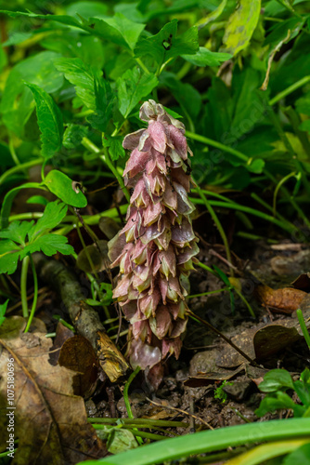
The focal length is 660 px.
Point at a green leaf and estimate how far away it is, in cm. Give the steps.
Position in the image: (47, 121)
Opposite edges: (37, 86), (53, 154)
Apparent size = sqrt((53 - 37)^2 + (154 - 86)^2) = 70 px
Physical size ≈ 3.7 cm
Depth = focal length * physical size / apparent size = 660 * 3.7 / 70 = 34.9 cm
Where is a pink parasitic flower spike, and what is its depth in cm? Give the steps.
Position in the image: (155, 238)
Opposite edges: (151, 366), (159, 104)
Apparent size = sqrt((159 - 151)^2 + (366 - 104)^2) = 262 px
Physical size ≈ 12.9 cm
Depth = focal length * physical size / apparent size = 660 * 12.9 / 262 = 32.5 cm
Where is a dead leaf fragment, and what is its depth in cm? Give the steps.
Position in the image: (80, 364)
Opposite edges: (72, 337), (89, 396)
Apparent size = sqrt((89 - 72)^2 + (396 - 337)^2) = 61 px
Physical size ≈ 3.2 cm
Depth = focal length * physical size / apparent size = 660 * 3.2 / 61 = 34.6 cm
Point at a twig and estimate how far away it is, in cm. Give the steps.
Position in the image: (181, 411)
Opposite edges: (147, 398), (213, 428)
Apparent size = sqrt((213 - 147)^2 + (428 - 398)^2) = 72 px
Physical size ≈ 3.6 cm
Depth = focal length * physical size / apparent size = 660 * 3.6 / 72 = 33.0 cm
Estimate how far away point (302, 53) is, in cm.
45.0
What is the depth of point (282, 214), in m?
0.479
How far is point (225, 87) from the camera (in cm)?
43.7
